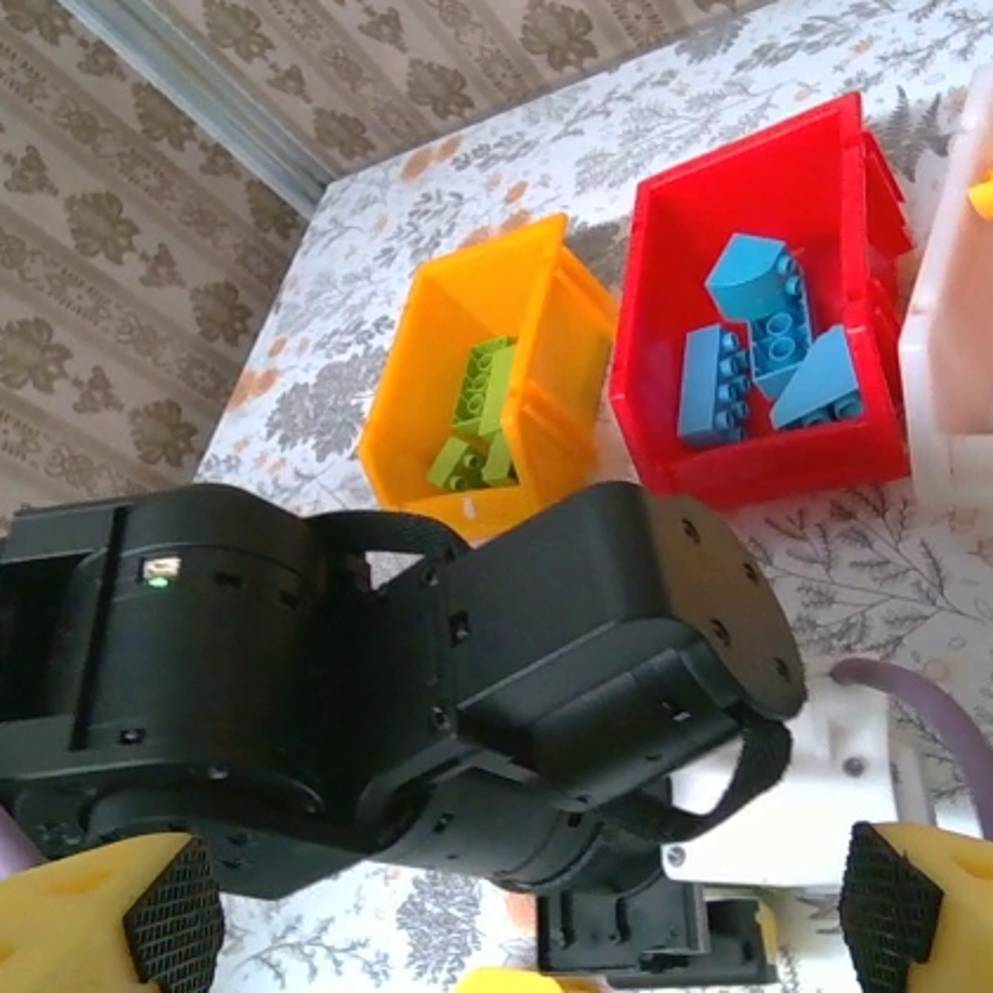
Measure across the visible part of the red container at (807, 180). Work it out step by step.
True size ≈ 18.1 cm
Edges: (759, 499), (763, 133)
Size in the image = √((763 − 759)² + (499 − 133)²) = 366 px
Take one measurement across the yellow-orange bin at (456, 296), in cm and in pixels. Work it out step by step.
True size ≈ 13.4 cm
Edges: (396, 337), (598, 405)
Size in the image = √((598 − 396)² + (405 − 337)²) = 213 px
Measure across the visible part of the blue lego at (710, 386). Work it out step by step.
True size ≈ 3.3 cm
Edges: (682, 386), (746, 386)
Size in the image = 746 − 682 = 64 px
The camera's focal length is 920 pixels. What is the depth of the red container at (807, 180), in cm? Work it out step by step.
Distance from the camera = focal length × true size ÷ size in the image = 920 × 18.1 ÷ 366 = 45.5 cm
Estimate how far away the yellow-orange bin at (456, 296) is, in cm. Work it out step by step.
Distance from the camera = focal length × true size ÷ size in the image = 920 × 13.4 ÷ 213 = 57.9 cm
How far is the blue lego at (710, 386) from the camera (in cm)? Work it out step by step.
Distance from the camera = focal length × true size ÷ size in the image = 920 × 3.3 ÷ 64 = 47.4 cm
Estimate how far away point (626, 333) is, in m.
0.444
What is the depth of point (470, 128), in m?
0.815
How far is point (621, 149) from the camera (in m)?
0.656
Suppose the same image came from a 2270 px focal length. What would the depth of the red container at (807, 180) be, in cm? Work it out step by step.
Distance from the camera = focal length × true size ÷ size in the image = 2270 × 18.1 ÷ 366 = 112.3 cm
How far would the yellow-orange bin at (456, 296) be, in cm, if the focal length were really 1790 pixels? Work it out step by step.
Distance from the camera = focal length × true size ÷ size in the image = 1790 × 13.4 ÷ 213 = 112.6 cm
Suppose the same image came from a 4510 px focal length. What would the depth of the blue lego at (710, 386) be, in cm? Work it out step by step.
Distance from the camera = focal length × true size ÷ size in the image = 4510 × 3.3 ÷ 64 = 232.5 cm
